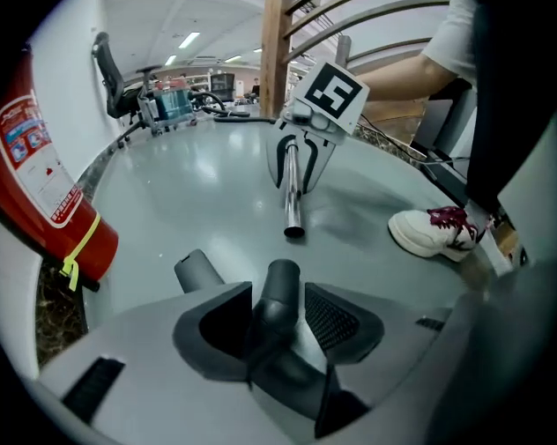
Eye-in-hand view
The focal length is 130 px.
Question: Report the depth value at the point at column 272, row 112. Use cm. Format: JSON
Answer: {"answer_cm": 90.3}

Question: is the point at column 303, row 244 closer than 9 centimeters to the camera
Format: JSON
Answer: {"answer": false}

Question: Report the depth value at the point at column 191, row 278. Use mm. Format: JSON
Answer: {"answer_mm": 137}

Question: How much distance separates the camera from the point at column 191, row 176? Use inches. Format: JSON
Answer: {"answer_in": 12.7}

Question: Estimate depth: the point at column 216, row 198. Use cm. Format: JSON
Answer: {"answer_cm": 26.8}

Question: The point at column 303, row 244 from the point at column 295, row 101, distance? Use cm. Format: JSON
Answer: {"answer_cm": 20.8}

